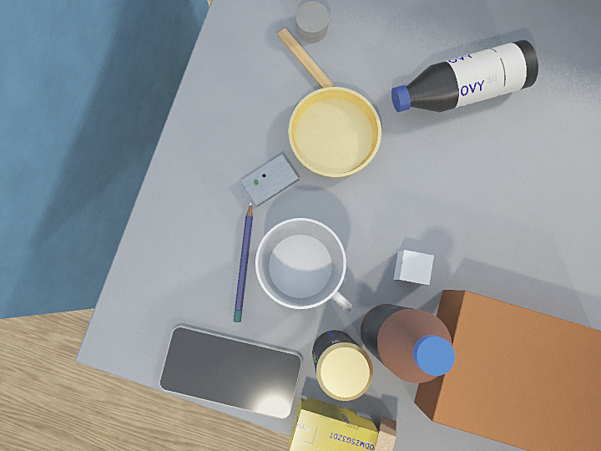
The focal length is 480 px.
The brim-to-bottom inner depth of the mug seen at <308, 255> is 0.08 m.
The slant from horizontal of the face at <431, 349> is 0°.
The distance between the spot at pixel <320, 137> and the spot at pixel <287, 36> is 0.14 m.
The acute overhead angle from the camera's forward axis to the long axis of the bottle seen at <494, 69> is 71°.
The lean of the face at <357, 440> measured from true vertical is 90°.
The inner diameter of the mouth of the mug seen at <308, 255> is 0.09 m.
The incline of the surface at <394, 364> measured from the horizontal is 64°.
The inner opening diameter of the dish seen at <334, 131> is 0.11 m.
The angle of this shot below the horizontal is 83°.
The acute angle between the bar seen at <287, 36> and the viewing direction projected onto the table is 41°.
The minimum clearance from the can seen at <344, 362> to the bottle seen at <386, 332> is 0.01 m.
